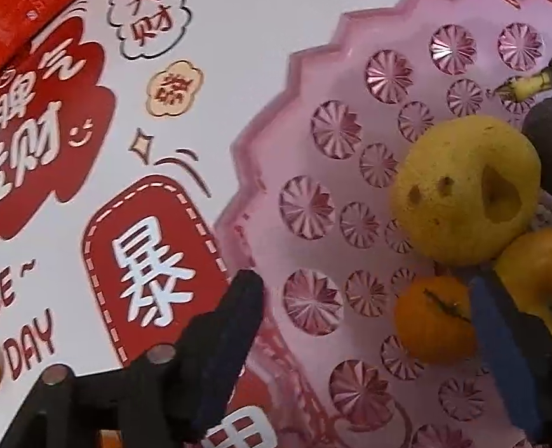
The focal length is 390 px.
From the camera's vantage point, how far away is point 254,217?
156mm

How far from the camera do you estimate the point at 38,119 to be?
1.061 ft

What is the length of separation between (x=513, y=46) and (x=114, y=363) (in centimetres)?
30.8

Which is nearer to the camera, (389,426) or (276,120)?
(389,426)

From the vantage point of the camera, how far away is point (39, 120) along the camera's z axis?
1.056ft

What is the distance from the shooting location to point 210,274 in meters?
0.22

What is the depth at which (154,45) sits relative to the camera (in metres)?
0.31

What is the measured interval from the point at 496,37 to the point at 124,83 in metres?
0.29

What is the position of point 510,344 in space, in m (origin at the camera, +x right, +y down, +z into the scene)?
(0.050, 0.029, 0.073)

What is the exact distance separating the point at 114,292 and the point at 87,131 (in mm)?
141

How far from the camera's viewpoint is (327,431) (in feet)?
0.40

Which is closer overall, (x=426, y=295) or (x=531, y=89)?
(x=426, y=295)

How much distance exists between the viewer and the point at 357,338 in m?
0.16

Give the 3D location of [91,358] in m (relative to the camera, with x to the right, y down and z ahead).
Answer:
(-0.125, 0.089, 0.227)

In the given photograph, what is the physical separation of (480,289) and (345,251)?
8.6 cm

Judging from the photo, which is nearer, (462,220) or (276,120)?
(462,220)

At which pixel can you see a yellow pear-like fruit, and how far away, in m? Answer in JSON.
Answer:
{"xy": [459, 186], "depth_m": 0.140}

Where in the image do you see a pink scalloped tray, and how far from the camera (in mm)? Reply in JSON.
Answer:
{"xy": [338, 104], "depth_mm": 183}

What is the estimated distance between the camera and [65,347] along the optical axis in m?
0.23
